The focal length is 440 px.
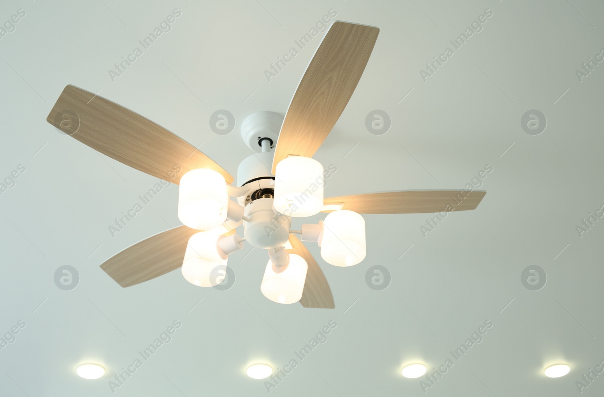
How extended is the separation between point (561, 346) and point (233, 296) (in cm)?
174

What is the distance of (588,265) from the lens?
1.91 metres

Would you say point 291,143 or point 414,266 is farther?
point 414,266

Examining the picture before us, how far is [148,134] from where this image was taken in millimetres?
943

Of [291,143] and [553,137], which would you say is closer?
[291,143]

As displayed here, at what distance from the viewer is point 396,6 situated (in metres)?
1.19

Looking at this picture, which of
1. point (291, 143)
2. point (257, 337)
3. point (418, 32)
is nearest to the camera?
point (291, 143)

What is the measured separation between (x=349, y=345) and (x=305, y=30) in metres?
1.61

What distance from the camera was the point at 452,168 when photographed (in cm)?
155

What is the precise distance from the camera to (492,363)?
7.87ft

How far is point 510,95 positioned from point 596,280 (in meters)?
1.13

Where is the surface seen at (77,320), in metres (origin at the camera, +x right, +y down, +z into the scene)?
(-1.04, 0.57, 2.04)

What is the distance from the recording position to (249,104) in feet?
4.44

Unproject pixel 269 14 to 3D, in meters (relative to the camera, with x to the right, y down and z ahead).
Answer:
(-0.09, -0.50, 1.19)

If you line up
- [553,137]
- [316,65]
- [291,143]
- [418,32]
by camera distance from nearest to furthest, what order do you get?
[316,65]
[291,143]
[418,32]
[553,137]

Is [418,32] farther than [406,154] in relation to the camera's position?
No

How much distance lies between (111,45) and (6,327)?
1.57m

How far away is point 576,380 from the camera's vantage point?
100 inches

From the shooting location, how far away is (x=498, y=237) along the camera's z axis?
1.79m

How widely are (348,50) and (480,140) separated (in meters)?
0.81

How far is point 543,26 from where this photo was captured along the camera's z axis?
1.25 metres

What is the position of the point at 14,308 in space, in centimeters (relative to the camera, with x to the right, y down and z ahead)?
(-129, 50, 197)

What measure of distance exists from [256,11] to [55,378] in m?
2.22
